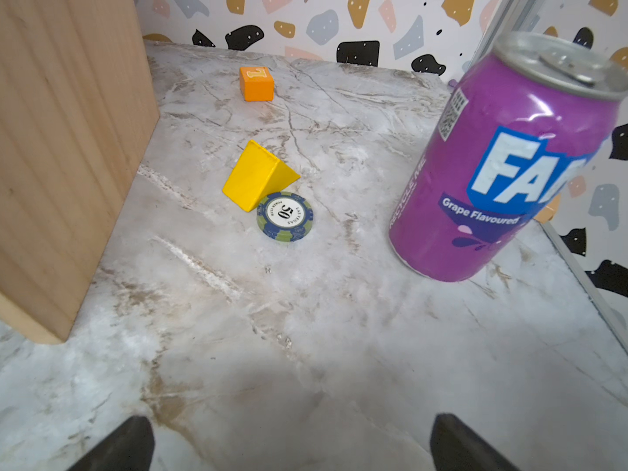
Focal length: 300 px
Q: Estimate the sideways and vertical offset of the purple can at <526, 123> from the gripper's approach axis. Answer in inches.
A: You'd move 3.5in right and 3.2in up.
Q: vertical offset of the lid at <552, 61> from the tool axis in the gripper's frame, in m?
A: Move 0.102m up.
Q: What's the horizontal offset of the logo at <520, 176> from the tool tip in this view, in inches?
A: Probably 3.8in right.
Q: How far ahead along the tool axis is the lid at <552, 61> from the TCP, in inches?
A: Close to 3.0in.
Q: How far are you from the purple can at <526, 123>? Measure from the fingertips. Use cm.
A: About 13.7cm.
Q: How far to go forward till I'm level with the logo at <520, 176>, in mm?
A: About 66mm, forward only.
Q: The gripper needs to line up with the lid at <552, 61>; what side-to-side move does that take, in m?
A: Estimate: 0.103m right.
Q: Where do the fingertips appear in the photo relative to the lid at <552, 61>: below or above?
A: In the photo, the fingertips are below the lid at <552, 61>.
